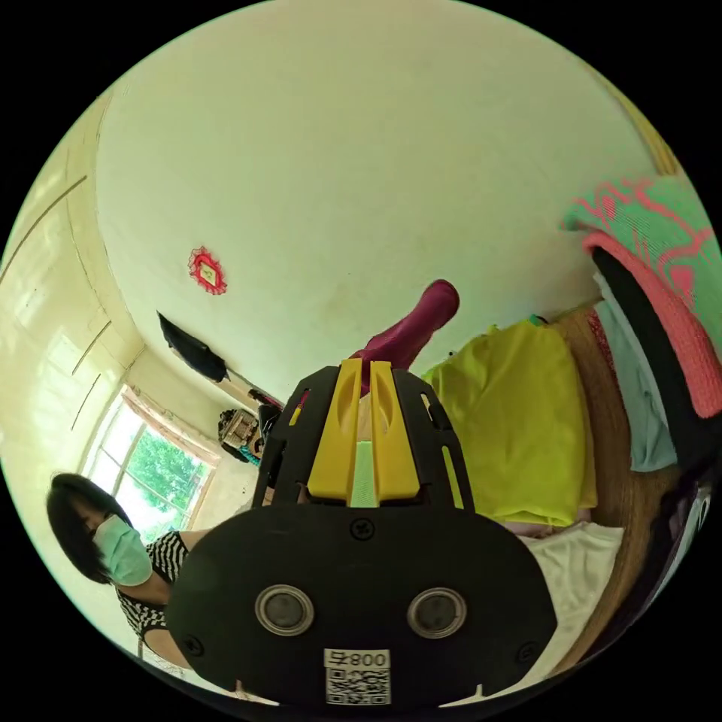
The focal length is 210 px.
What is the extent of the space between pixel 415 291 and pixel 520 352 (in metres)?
0.351

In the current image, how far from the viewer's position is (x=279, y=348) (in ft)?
3.423

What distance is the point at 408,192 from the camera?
1.248 ft

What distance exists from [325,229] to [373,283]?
0.692 feet

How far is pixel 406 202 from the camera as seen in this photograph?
40.1 cm

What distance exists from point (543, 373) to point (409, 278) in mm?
416

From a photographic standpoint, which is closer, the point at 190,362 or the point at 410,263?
the point at 410,263

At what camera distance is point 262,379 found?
1.446 meters

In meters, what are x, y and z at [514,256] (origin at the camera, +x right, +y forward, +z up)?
(0.370, 0.399, 0.265)

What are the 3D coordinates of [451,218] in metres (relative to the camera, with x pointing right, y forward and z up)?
(0.203, 0.395, 0.339)

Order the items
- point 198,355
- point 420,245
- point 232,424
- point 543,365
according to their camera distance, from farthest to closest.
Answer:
point 232,424 → point 198,355 → point 420,245 → point 543,365

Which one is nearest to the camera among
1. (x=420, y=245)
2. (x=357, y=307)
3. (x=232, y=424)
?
(x=420, y=245)

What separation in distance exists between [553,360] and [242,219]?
2.957ft

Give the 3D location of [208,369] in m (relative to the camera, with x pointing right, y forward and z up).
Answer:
(-1.210, 1.385, -0.037)

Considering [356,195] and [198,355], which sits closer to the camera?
[356,195]

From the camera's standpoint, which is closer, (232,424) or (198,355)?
(198,355)

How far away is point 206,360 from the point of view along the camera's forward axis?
1370 millimetres

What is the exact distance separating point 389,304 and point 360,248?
0.196 m

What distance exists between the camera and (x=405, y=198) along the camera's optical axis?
1.295ft

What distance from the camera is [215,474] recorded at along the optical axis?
258.8cm

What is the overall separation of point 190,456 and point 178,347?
2.327 m

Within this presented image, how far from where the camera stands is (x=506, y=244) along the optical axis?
1.266 ft

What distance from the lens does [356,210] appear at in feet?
1.470
